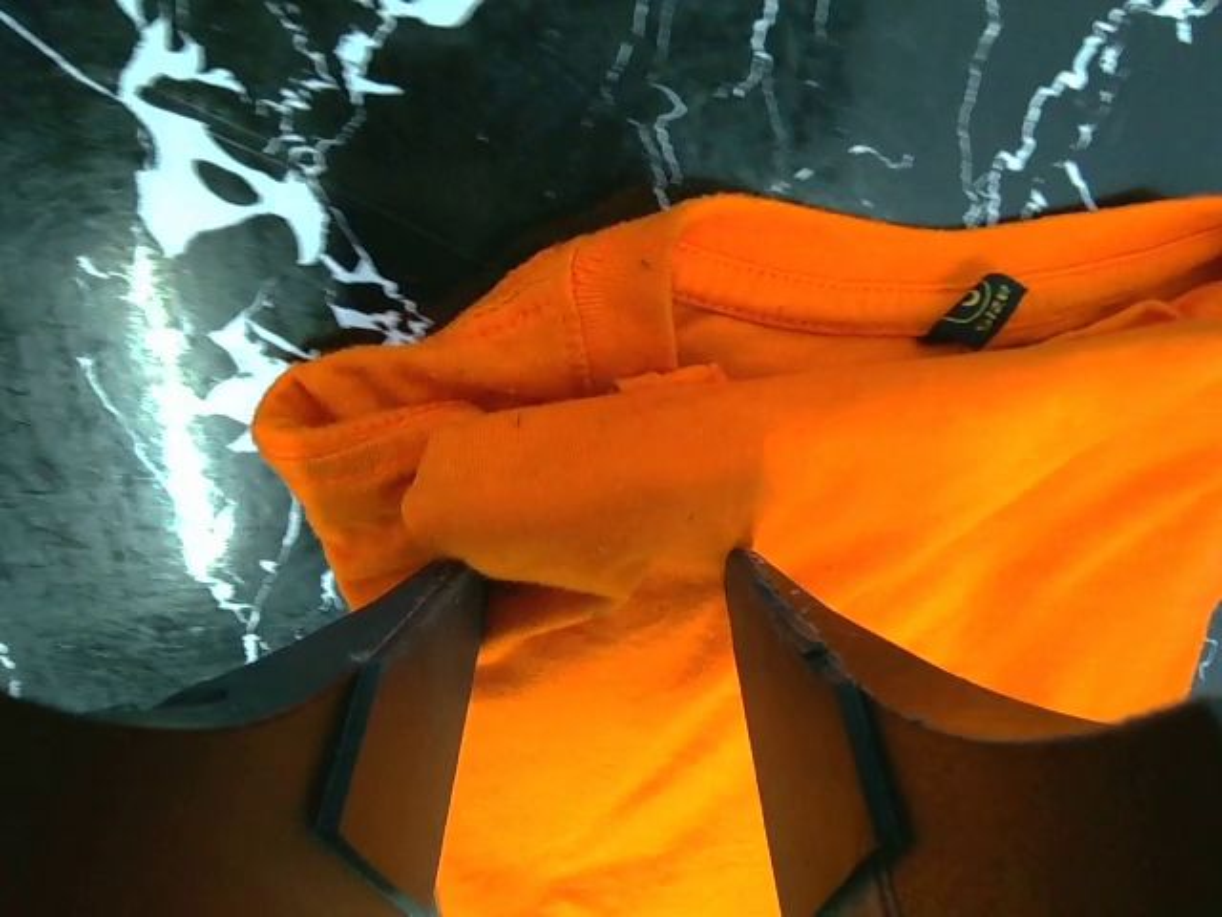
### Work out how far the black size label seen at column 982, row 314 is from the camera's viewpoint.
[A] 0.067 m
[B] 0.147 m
[B] 0.147 m

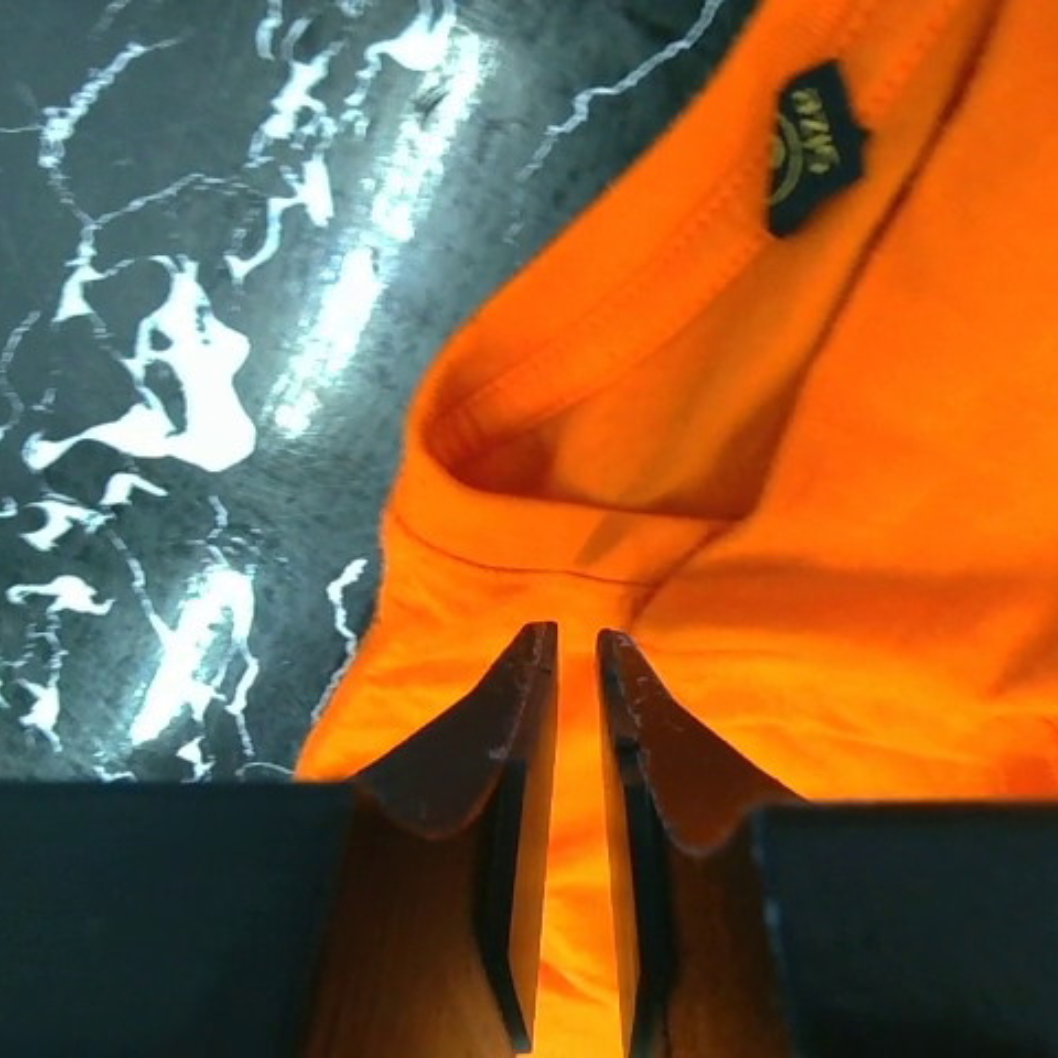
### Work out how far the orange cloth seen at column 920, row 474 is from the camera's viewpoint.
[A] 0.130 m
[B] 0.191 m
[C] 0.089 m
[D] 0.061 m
[A] 0.130 m

